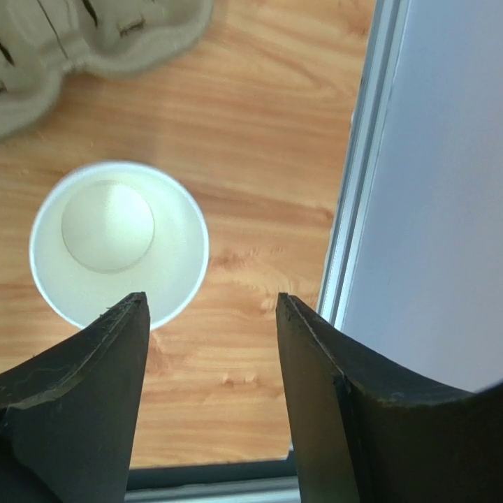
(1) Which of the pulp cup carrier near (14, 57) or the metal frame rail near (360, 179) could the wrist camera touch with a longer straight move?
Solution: the metal frame rail
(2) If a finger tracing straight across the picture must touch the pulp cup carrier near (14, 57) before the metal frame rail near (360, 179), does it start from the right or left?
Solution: left
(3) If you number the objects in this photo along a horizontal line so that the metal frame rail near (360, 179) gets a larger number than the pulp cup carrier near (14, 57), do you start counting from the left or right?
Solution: left
